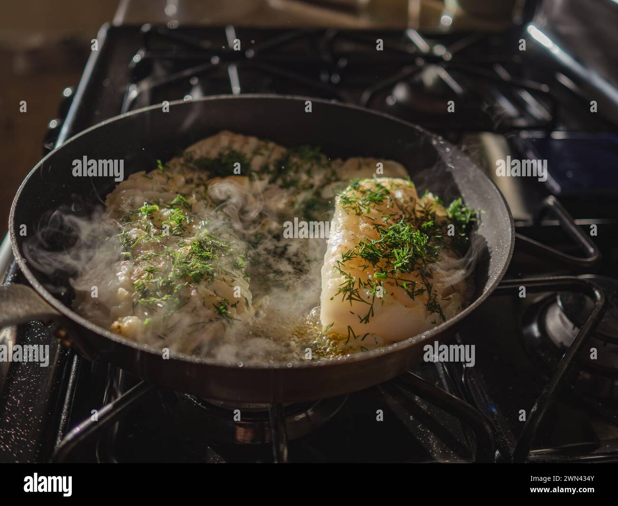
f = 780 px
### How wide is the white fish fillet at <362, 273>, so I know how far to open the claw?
Just about 80 mm.

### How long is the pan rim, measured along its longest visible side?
Probably 247 mm.

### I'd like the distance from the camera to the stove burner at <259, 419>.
Estimated at 452 mm.

